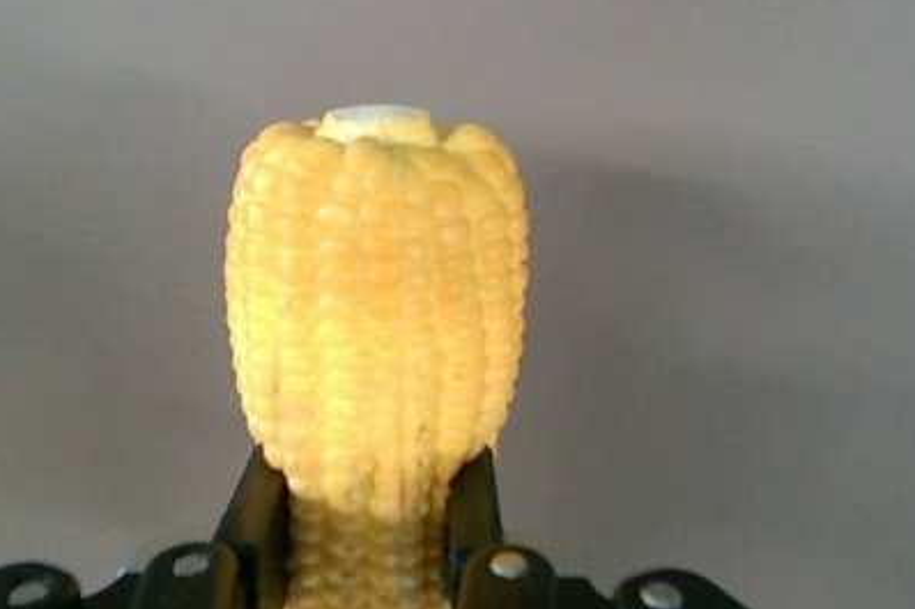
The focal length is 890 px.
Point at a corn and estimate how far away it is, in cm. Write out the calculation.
Location: (375, 242)
Endpoints: (247, 414), (506, 414)
Size in the image = 506 - 247 = 259 px
Physical size ≈ 4.3 cm
Distance from the camera = focal length · physical size / size in the image = 890 · 4.3 / 259 = 14.8 cm
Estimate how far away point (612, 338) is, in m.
0.298
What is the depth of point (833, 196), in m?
0.289
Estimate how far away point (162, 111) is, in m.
0.292
